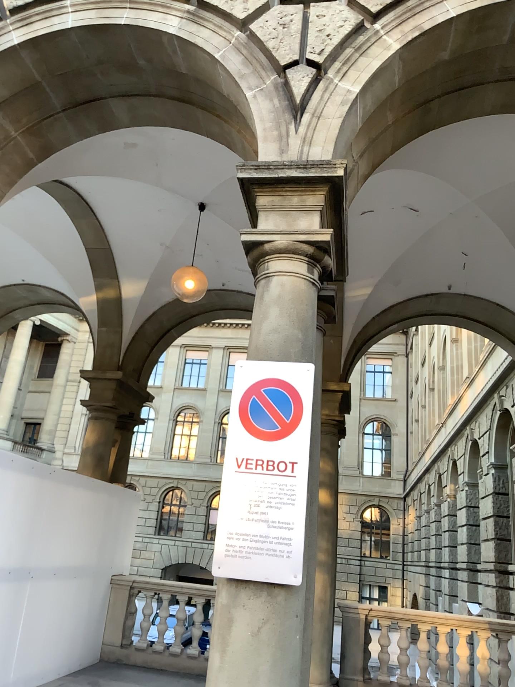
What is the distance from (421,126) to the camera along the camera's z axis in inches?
170

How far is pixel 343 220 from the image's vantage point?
369cm

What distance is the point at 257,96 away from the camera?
3.53 metres

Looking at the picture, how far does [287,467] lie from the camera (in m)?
2.65

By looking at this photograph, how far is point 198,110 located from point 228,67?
2.85ft

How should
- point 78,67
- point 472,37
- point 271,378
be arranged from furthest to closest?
point 78,67 > point 472,37 > point 271,378

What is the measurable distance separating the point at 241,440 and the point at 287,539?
496 mm

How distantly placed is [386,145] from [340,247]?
1.11 metres

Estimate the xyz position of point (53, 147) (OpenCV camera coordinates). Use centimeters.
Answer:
(-174, -161, 490)

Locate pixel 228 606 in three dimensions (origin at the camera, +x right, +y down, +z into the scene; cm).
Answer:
(-12, 117, 249)

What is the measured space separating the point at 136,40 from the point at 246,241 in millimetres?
1892

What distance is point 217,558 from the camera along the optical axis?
257 centimetres

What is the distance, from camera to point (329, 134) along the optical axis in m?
3.36

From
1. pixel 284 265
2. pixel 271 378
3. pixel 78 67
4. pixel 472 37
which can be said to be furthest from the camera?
pixel 78 67

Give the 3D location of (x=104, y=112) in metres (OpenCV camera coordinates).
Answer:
(-1.26, -1.86, 4.76)

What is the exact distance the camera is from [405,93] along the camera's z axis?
13.1 ft

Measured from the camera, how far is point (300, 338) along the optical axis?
3.01m

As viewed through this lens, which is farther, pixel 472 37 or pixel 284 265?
pixel 472 37

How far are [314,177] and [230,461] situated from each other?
5.33ft

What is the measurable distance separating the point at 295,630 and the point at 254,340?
151 centimetres

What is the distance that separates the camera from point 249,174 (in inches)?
129

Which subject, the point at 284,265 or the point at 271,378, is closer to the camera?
the point at 271,378
